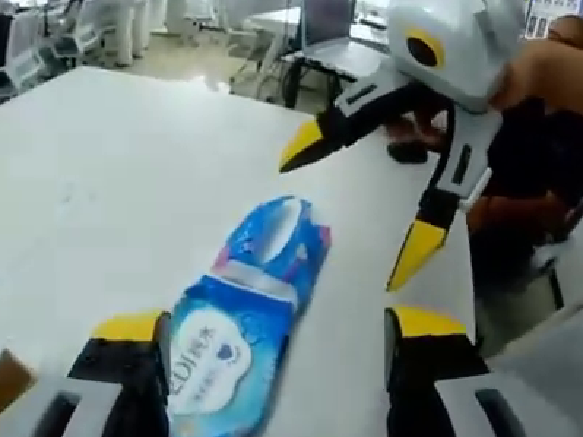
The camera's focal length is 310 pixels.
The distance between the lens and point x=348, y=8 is 79.7 centimetres.
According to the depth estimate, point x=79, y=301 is 27.9 centimetres from the camera.
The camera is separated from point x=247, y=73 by 275.2 centimetres.
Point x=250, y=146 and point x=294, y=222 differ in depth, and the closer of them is point x=294, y=222.
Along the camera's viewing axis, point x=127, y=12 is 242.3 centimetres out.
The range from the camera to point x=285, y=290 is 30.7 centimetres.
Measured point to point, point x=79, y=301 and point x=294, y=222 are 26.4 centimetres apart.
